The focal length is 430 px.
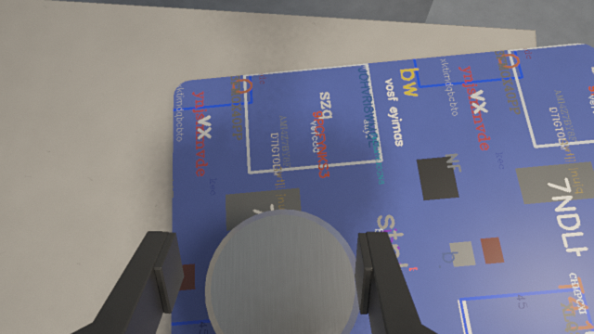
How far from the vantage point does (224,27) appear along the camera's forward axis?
12.86 inches

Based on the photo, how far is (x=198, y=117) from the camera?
301 millimetres

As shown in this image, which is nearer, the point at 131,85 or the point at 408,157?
the point at 408,157

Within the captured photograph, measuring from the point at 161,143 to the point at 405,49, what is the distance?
18.6 cm

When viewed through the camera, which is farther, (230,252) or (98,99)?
(98,99)

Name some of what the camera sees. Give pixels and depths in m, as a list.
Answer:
- can (282, 277): 0.231 m

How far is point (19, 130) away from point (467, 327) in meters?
0.325

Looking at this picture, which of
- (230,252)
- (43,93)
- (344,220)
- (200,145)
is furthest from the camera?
(43,93)

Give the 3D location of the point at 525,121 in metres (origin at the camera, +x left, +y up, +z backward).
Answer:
(-0.154, 0.031, -0.290)

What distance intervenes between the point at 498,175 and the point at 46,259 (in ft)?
0.972

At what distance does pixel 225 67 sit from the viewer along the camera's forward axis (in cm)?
31.6

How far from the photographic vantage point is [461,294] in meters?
0.257

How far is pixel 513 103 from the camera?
0.294 meters

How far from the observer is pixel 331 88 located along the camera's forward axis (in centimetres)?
30.4

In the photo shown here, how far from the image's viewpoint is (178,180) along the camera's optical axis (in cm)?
28.7

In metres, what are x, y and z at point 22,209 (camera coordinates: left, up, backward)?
(0.184, -0.028, -0.289)

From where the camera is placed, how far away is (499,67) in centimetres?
30.3

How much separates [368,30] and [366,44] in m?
0.013
